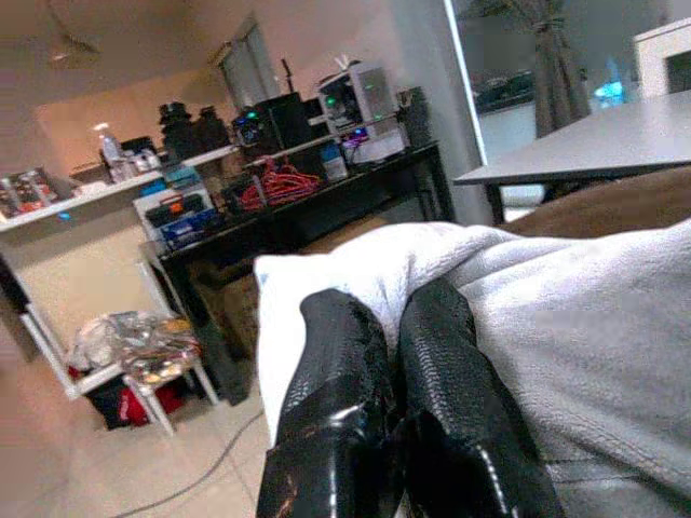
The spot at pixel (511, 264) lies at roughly 3.9 in from the camera.
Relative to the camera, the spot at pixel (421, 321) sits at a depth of 3.0 in.
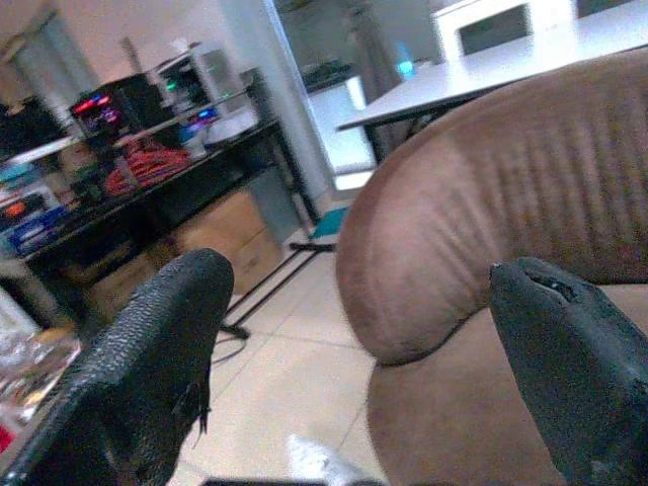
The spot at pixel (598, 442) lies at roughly 2.5 in from the camera.
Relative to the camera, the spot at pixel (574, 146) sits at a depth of 28.3 in.
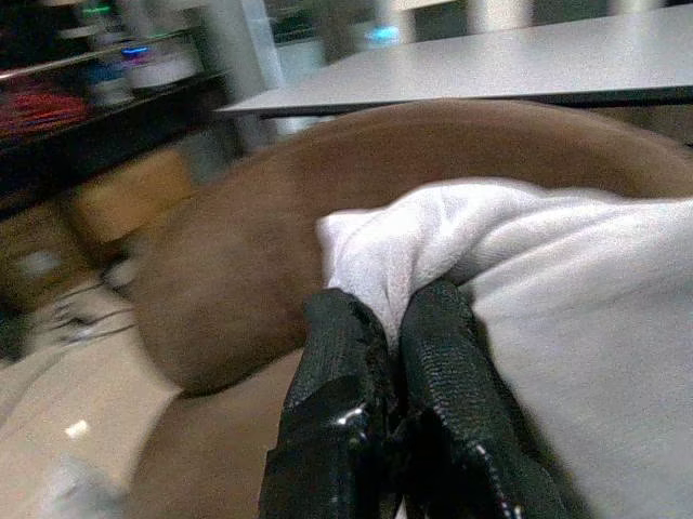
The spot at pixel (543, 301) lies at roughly 3.0 in from the camera.
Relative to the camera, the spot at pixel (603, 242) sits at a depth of 3.0 in.
